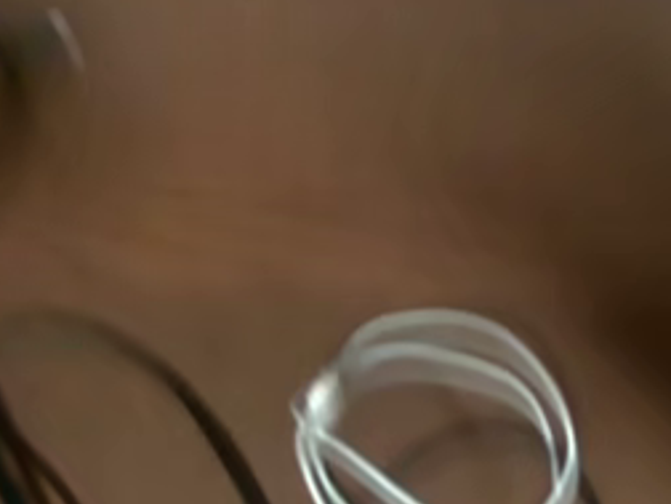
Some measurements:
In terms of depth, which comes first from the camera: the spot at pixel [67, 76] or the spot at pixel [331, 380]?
the spot at pixel [331, 380]
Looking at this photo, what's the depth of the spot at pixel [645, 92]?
18.0in
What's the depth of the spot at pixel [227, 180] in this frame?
18.4in
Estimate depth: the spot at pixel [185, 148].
18.8in
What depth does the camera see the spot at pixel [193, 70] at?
19.5in
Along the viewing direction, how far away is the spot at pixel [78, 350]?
17.2in
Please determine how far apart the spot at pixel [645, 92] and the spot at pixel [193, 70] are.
9.7in
